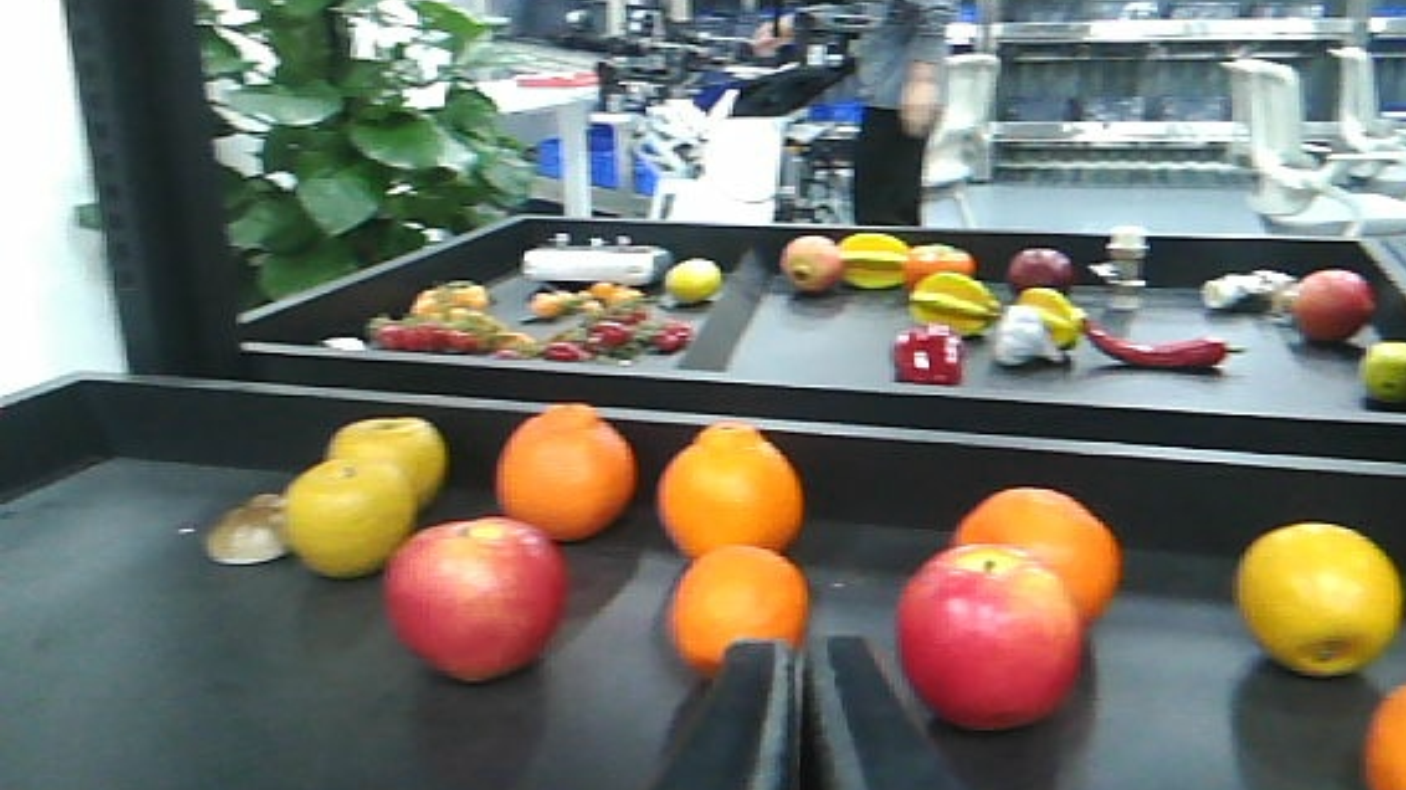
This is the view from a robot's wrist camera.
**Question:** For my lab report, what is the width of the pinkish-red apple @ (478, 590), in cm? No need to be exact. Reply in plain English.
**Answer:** The real width of the pinkish-red apple @ (478, 590) is roughly 10 cm.

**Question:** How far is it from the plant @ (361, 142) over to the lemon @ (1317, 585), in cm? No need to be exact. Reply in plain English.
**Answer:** The 3D distance between the plant @ (361, 142) and the lemon @ (1317, 585) comes to 211 cm.

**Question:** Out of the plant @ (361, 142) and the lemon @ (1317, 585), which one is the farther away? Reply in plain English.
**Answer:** In this photo, of the plant @ (361, 142) and the lemon @ (1317, 585), the more distant one is the plant.

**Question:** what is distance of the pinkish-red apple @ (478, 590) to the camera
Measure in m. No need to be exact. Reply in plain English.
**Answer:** The distance from the camera to the pinkish-red apple @ (478, 590) is 0.67 m.

